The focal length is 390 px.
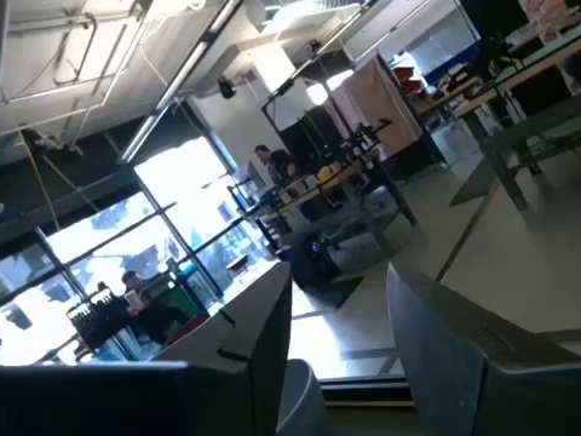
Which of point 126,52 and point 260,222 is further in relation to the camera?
point 260,222

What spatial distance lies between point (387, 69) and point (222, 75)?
205.3 centimetres

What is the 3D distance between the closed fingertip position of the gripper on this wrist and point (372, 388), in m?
0.353

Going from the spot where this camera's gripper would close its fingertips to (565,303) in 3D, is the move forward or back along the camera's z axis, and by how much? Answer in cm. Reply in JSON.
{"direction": "forward", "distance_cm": 152.2}

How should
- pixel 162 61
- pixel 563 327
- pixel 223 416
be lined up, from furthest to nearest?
pixel 162 61
pixel 563 327
pixel 223 416

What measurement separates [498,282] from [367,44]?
12.721ft

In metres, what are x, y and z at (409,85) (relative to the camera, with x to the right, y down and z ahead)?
(1.456, -1.615, 4.708)

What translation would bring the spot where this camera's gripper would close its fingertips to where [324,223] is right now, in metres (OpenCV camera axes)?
(0.306, 0.031, 3.508)

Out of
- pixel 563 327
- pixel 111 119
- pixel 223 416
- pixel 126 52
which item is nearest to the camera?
pixel 223 416

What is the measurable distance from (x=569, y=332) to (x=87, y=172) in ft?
15.826

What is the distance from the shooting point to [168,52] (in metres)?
4.220

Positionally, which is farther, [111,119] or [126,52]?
[111,119]

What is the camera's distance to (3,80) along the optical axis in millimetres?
3465

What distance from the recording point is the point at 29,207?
4.409m

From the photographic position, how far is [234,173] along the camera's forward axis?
4880 millimetres

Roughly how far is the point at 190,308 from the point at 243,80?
114.42 inches

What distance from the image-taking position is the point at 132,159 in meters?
4.847

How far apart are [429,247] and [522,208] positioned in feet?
2.450

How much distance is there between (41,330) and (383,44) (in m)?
5.027

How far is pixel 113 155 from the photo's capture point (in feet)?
15.884

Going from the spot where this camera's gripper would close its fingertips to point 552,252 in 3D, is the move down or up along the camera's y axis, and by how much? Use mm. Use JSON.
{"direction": "down", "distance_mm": 165}

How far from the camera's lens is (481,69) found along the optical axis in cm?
267.5

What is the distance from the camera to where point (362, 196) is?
11.607 ft

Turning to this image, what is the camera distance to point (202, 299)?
4472 millimetres

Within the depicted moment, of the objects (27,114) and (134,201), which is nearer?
(27,114)

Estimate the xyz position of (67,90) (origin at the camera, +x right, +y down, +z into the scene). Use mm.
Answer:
(-2206, -1266, 3993)

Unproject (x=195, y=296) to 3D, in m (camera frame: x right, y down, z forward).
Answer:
(-1.055, 0.873, 4.461)
